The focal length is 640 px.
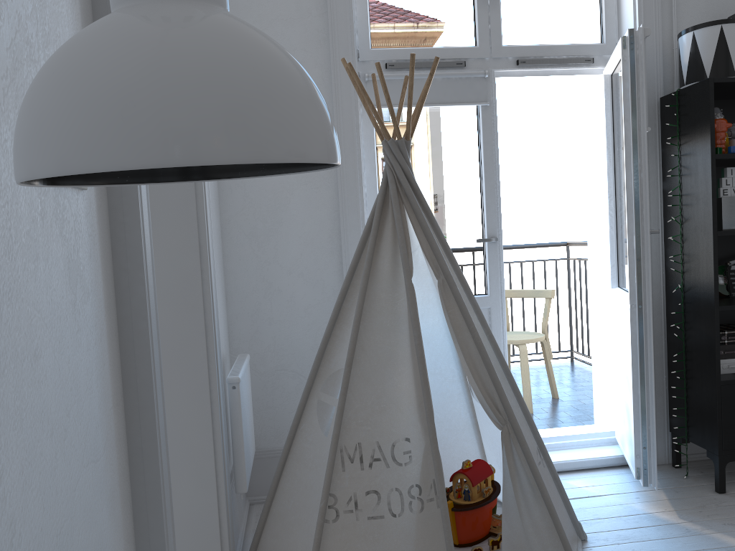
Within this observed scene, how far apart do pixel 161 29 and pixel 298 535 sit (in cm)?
191

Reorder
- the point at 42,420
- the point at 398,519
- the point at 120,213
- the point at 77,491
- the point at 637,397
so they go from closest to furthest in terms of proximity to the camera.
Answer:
the point at 42,420
the point at 77,491
the point at 120,213
the point at 398,519
the point at 637,397

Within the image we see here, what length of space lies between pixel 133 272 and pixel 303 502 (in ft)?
4.01

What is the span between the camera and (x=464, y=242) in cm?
297

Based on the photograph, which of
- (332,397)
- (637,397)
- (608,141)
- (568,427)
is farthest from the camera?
(568,427)

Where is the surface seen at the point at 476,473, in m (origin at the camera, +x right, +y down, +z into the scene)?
(0.40, 0.71, 2.34)

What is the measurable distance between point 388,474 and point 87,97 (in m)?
1.70

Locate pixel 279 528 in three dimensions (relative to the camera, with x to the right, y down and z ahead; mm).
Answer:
(-288, 812, 2087)

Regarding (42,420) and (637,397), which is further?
(637,397)

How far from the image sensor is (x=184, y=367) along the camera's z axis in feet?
6.28

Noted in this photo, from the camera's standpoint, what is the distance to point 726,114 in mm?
2874

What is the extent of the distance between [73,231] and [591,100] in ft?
9.87

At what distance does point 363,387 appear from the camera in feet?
6.40

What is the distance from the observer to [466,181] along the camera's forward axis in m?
2.95

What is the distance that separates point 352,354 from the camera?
194 centimetres

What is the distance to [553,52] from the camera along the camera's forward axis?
296 cm

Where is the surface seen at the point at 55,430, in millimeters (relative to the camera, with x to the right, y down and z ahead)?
(-380, 182, 775)

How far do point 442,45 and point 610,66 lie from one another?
75 centimetres

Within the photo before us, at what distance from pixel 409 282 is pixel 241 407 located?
71 centimetres

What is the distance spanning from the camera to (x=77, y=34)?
357 millimetres

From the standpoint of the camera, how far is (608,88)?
295 centimetres

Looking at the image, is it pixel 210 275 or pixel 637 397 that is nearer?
pixel 210 275

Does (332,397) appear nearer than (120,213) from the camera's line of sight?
No
